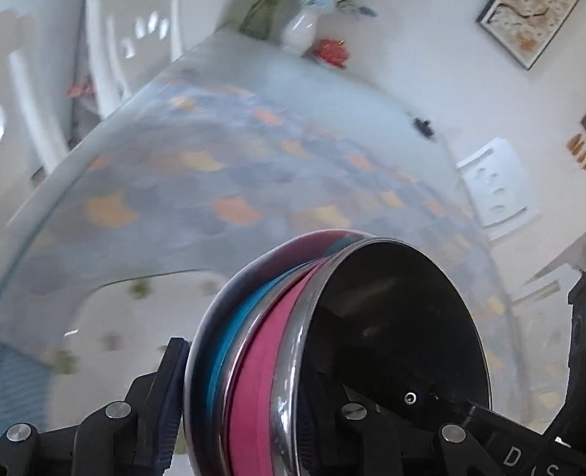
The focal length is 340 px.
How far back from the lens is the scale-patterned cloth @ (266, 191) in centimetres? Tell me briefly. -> Roughly 43.9 cm.
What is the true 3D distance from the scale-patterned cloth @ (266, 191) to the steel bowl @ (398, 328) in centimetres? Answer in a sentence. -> They're about 31.8 cm apart.
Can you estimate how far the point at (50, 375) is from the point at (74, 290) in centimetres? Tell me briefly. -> 8.1 cm or so.
